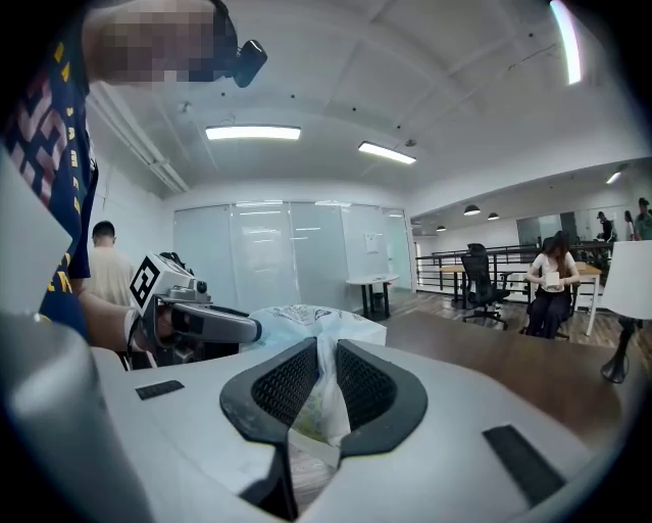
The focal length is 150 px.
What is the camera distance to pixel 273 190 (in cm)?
273.7

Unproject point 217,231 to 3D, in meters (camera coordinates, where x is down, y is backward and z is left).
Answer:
(-0.534, -2.373, 1.899)

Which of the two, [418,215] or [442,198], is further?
[418,215]

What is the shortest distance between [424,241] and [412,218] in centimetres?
259.5

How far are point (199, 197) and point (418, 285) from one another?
19.531 ft

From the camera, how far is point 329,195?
3.13 meters

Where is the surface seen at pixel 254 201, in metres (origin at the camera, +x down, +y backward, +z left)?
(-1.104, -2.604, 1.316)

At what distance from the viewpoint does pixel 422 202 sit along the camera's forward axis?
3.58m

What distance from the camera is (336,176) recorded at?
10.506ft

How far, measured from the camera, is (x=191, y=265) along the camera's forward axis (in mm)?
2185

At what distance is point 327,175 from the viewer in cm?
312.5

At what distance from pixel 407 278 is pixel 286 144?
431.6cm

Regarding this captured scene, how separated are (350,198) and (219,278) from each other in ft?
10.12

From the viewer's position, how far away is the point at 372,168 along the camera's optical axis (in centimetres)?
347.1

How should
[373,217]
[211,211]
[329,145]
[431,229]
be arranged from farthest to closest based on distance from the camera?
[431,229]
[373,217]
[329,145]
[211,211]

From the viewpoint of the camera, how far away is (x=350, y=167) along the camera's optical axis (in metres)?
3.33

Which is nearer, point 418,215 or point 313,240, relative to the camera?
point 313,240

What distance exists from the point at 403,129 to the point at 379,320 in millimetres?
3867

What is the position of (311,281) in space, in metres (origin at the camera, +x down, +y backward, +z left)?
(0.386, -2.957, 0.277)

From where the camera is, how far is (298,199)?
2.90 m

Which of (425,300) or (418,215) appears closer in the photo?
(425,300)

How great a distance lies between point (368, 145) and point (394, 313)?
9.705 ft

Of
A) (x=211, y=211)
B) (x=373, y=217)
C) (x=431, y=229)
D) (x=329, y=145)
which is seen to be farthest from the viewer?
(x=431, y=229)
